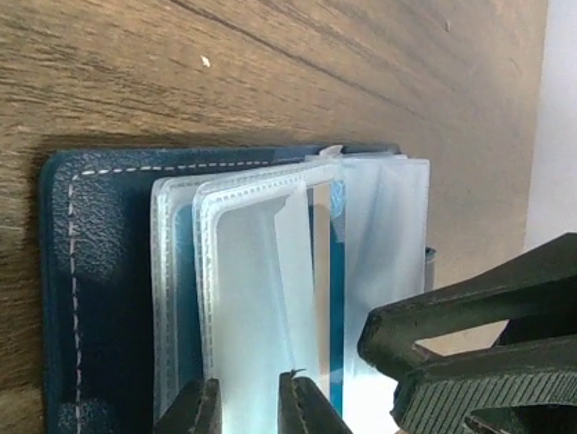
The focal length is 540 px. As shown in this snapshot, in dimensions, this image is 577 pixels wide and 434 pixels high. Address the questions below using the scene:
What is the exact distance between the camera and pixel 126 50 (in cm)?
8.9

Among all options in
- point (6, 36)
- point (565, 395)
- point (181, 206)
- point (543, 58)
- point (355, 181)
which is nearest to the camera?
point (6, 36)

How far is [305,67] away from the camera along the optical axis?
0.480 ft

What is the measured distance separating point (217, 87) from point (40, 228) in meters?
0.05

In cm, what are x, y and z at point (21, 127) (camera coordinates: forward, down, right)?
(7.4, -1.3, -3.8)

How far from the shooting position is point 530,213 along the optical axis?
693 mm

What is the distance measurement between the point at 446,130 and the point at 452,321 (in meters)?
0.16

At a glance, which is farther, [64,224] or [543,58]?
[543,58]

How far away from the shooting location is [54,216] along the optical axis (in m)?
0.08

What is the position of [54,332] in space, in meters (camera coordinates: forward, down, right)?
(0.079, 0.017, -0.035)

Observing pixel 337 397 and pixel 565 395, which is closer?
pixel 565 395

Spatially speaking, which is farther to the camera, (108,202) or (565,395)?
(565,395)

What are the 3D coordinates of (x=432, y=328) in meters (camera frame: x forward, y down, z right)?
(0.149, 0.030, 0.039)

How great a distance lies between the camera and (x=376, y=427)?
7.39 inches

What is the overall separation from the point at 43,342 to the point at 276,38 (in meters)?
0.09

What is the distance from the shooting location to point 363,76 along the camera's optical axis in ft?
0.60

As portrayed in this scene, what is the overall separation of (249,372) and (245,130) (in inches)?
2.09

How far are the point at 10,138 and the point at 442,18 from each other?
0.23 metres

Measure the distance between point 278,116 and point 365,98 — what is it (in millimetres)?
59

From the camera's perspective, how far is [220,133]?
0.12m

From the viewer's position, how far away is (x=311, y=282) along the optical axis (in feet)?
0.43

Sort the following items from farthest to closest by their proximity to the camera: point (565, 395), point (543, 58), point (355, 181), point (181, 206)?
point (543, 58)
point (355, 181)
point (565, 395)
point (181, 206)

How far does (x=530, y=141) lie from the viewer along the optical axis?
62.1 centimetres
